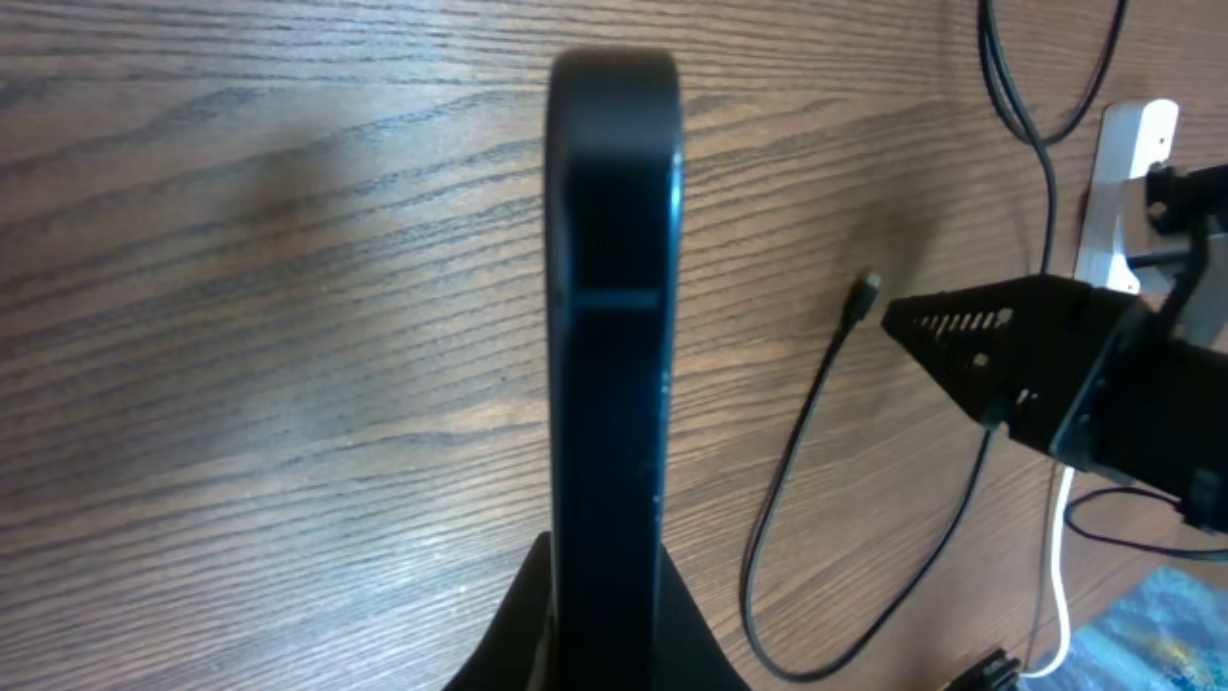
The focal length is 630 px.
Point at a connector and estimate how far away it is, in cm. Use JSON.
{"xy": [858, 300], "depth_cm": 35.2}
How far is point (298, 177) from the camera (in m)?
0.20
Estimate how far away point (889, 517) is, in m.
0.43
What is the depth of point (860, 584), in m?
0.44
